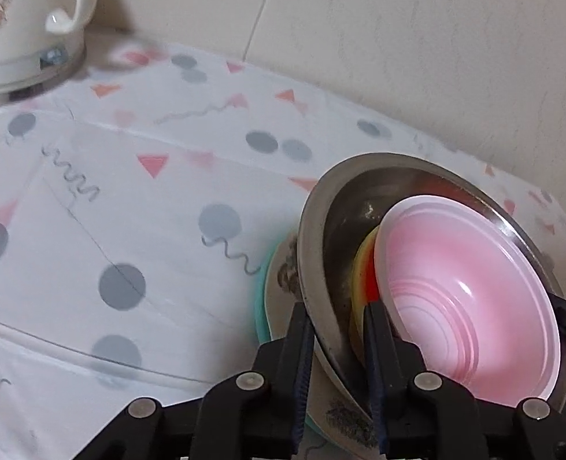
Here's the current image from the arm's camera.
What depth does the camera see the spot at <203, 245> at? 0.238m
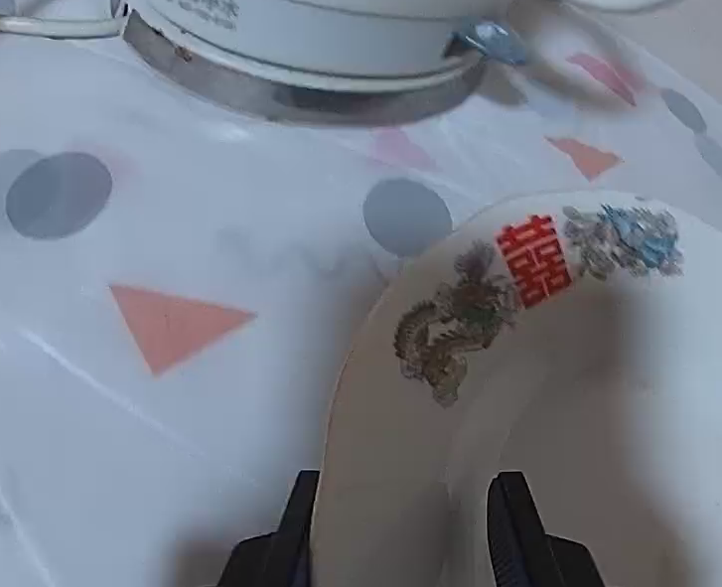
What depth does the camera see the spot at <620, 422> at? 0.156m
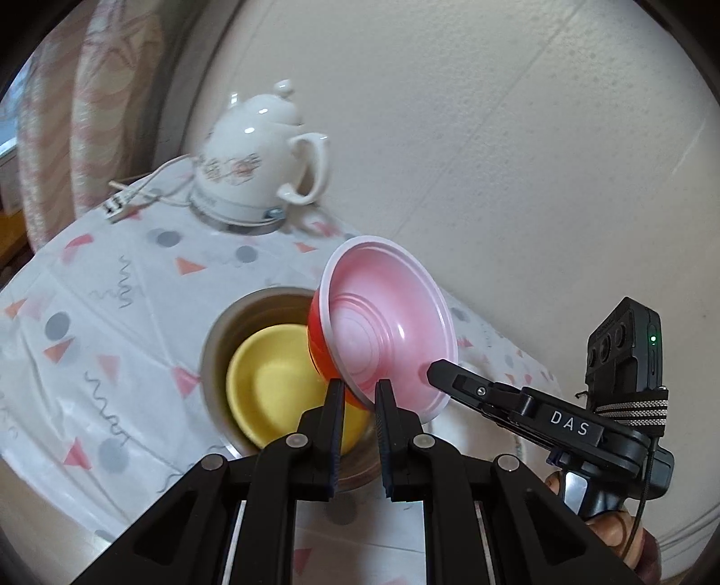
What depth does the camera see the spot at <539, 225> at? 0.413m
